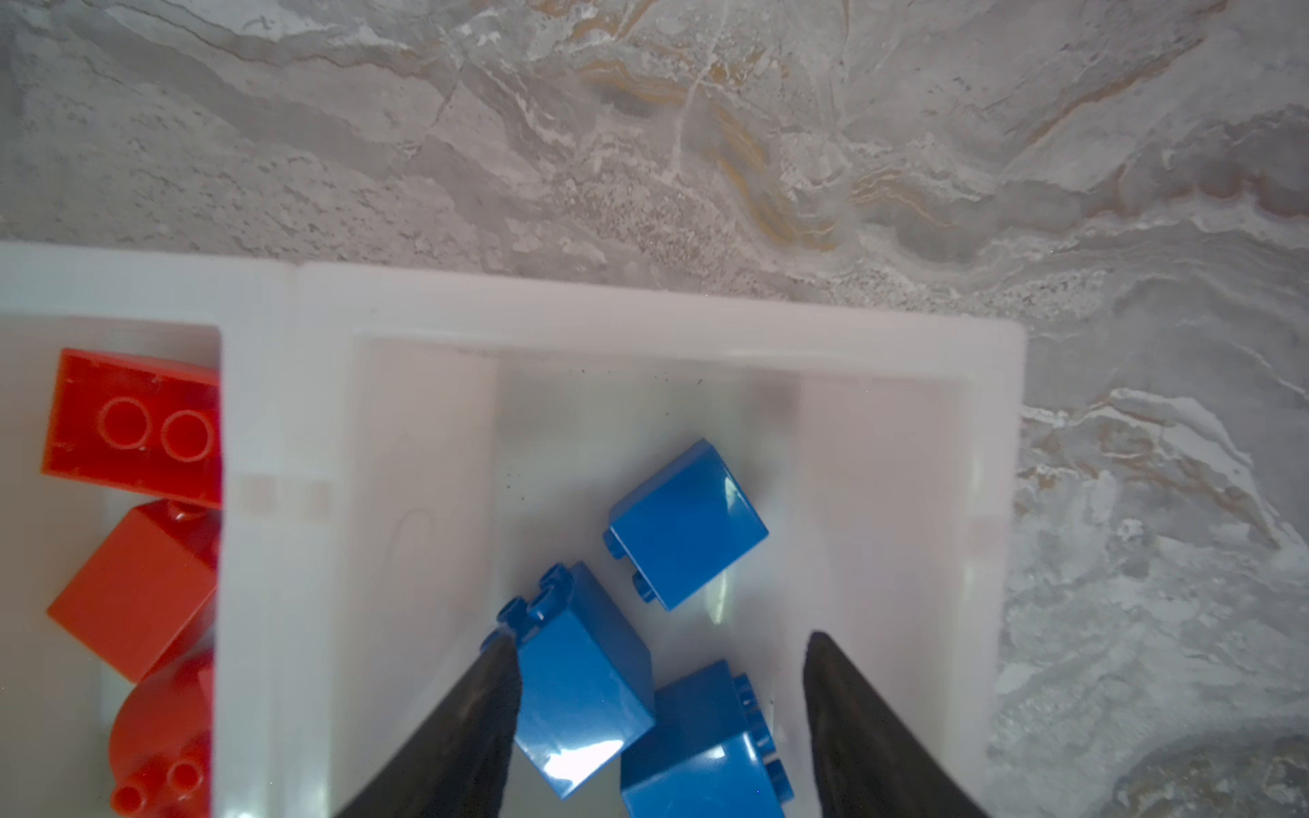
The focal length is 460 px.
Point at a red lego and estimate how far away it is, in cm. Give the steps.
Location: (133, 413)
Endpoints: (130, 490), (153, 358)
Span in pixels = √((153 − 130)² + (490 − 358)²) = 134 px
True span ≈ 3.4 cm
Depth = focal length × true span ÷ span in pixels = 460 × 3.4 ÷ 134 = 11.7 cm
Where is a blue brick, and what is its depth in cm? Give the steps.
Location: (684, 523)
Endpoints: (634, 564), (738, 484)
Span in pixels = √((738 − 634)² + (564 − 484)²) = 131 px
True span ≈ 3.8 cm
Depth = focal length × true span ÷ span in pixels = 460 × 3.8 ÷ 131 = 13.3 cm
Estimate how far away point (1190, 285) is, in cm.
16.1
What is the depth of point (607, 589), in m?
0.154
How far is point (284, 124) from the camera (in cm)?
14.5
